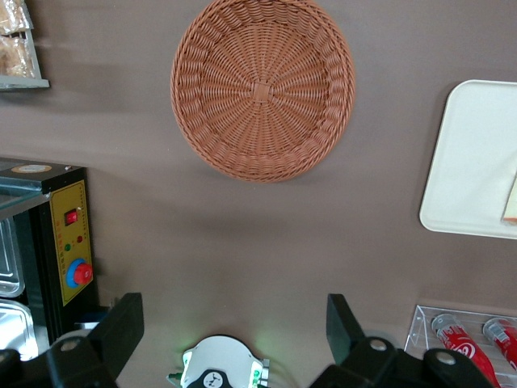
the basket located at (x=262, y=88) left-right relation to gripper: right
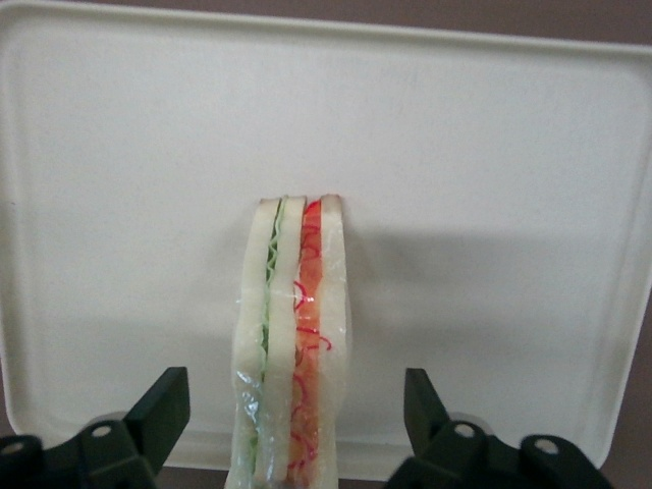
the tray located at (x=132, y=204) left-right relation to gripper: left
